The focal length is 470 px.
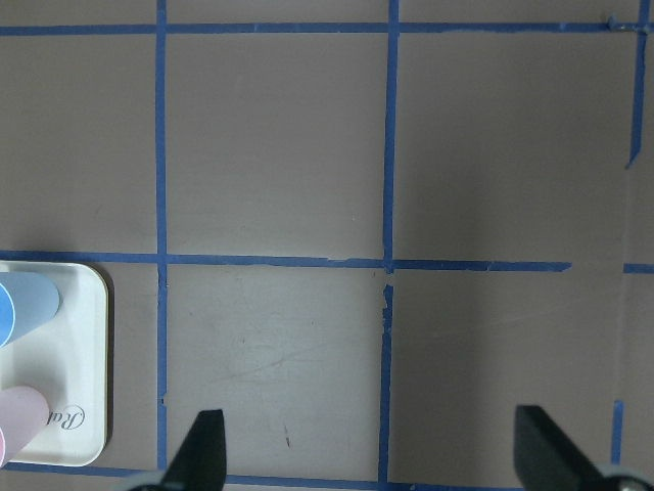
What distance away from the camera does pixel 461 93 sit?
476 millimetres

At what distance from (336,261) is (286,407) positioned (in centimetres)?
16.7

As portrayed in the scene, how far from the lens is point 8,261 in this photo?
0.511 meters

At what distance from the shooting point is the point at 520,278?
0.485m

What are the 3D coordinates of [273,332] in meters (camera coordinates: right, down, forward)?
(-0.062, 0.094, 0.503)

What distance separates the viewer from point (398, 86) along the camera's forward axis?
0.479 meters

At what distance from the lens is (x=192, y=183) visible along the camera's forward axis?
497 millimetres

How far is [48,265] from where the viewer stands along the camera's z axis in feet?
1.661

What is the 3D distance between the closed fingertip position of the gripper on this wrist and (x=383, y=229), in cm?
34.0

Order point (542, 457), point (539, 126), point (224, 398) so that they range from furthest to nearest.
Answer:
point (224, 398)
point (539, 126)
point (542, 457)

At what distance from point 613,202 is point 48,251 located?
594mm

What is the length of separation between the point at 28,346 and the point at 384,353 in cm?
38.8

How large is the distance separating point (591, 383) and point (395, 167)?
0.990ft

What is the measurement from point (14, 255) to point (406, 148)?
436 mm

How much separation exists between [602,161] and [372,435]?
36.8 centimetres

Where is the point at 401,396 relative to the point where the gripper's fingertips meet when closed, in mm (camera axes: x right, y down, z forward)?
(62, 102, 340)

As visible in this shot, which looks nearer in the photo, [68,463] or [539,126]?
[539,126]

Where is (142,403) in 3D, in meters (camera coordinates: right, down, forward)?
(-0.206, 0.173, 0.515)

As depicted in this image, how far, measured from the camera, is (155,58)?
490 mm

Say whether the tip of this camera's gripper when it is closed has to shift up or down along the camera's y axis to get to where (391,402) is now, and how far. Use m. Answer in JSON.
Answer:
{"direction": "down", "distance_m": 0.109}

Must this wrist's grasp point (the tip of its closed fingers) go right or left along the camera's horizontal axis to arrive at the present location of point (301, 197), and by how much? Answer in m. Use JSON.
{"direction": "left", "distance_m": 0.043}

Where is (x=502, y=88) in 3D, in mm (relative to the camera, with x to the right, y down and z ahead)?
(171, -157, 474)

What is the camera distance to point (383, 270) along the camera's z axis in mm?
492

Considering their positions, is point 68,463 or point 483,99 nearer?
point 483,99

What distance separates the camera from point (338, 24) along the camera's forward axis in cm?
47.8

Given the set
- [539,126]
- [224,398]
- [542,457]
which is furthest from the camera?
[224,398]
